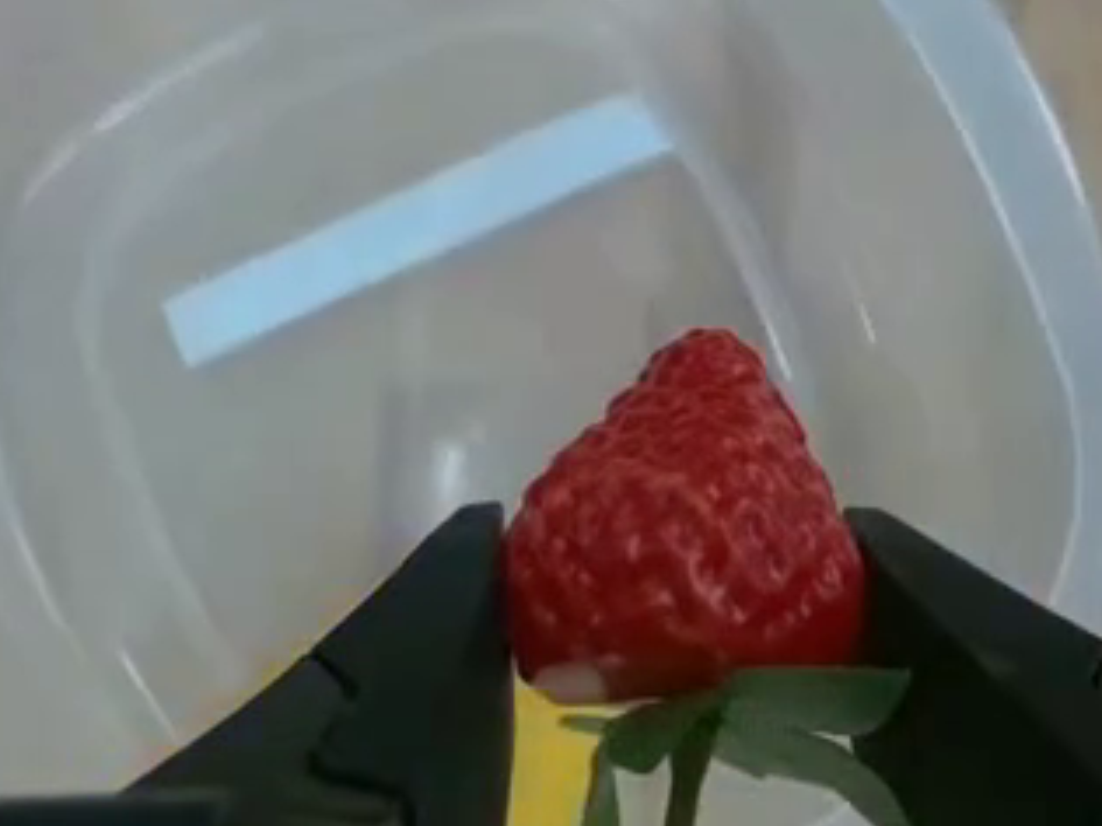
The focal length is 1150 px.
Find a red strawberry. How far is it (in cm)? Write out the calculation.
Pixel: (680, 544)
Edge pixels: (509, 543), (826, 486)
Apparent size = sqrt((826 - 509)^2 + (543 - 486)^2) = 322 px
Physical size: about 2.6 cm
Distance from the camera = focal length * physical size / apparent size = 1150 * 2.6 / 322 = 9.3 cm
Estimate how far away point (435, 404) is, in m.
0.184
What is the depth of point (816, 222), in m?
0.184
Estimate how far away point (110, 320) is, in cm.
18.8
